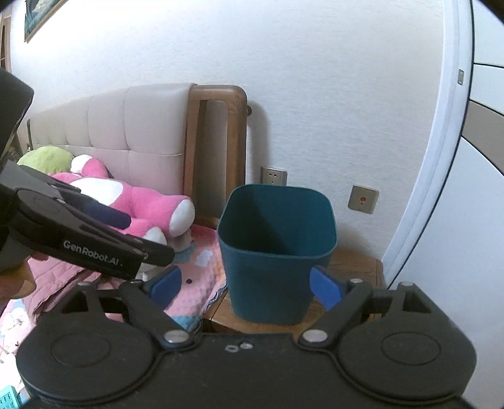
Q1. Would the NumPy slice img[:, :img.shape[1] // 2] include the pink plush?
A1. Yes

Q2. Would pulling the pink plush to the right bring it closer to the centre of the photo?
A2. Yes

